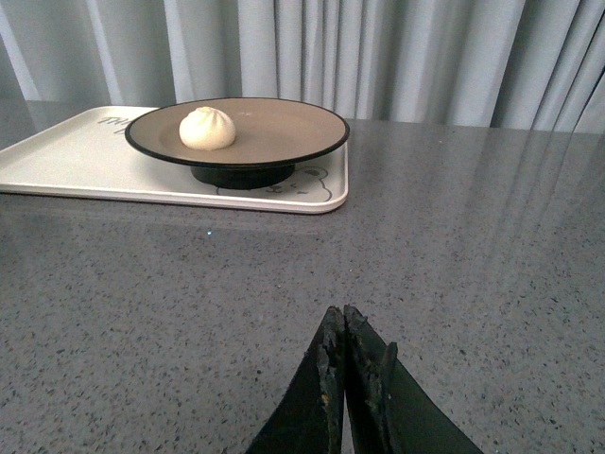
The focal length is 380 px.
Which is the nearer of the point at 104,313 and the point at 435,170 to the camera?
the point at 104,313

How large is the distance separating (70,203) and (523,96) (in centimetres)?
62.4

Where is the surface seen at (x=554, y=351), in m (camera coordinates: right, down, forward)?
(0.145, 0.069, 0.214)

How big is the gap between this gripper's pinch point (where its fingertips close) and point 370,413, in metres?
0.032

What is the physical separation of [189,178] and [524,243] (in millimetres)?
323

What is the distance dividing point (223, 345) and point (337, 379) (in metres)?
0.154

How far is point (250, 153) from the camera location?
0.395 meters

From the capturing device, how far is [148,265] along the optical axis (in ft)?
0.900

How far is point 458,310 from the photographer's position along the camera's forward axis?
24.1 centimetres

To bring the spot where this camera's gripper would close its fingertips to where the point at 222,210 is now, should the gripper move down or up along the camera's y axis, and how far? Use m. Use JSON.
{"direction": "up", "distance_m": 0.042}

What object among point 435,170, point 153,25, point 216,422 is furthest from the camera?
point 153,25

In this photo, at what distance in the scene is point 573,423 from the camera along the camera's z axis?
0.177 m

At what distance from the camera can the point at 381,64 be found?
57.6 centimetres

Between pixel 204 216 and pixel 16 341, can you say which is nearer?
pixel 16 341

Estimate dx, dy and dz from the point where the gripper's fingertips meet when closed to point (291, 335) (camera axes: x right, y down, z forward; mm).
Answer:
(-14, 38, 120)

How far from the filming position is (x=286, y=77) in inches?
22.83

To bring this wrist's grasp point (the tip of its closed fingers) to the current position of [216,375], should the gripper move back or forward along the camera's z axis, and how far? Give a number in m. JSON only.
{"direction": "forward", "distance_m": 0.095}

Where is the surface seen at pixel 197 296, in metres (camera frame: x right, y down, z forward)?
(-0.069, 0.042, 0.246)

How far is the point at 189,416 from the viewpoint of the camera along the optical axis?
176 millimetres

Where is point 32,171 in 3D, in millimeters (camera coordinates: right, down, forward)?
(-298, -66, 411)

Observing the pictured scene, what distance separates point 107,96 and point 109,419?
2.069ft

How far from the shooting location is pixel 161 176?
398 mm

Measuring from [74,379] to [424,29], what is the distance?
572 millimetres

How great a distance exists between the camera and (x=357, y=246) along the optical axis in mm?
301

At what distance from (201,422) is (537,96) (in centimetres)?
62.8

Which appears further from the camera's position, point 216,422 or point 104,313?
point 104,313

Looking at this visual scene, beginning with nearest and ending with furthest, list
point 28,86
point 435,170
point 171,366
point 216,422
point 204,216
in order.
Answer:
1. point 216,422
2. point 171,366
3. point 204,216
4. point 435,170
5. point 28,86
